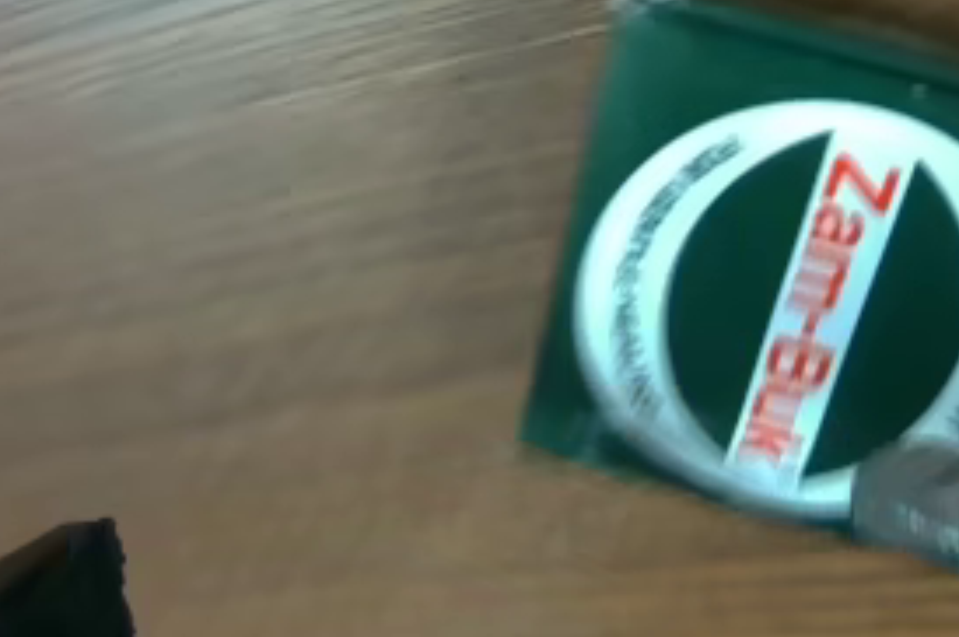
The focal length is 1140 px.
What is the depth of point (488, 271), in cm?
16.7
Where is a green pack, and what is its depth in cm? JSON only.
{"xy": [848, 215], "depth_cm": 13.2}
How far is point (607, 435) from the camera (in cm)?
14.7
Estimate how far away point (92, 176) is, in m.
0.169
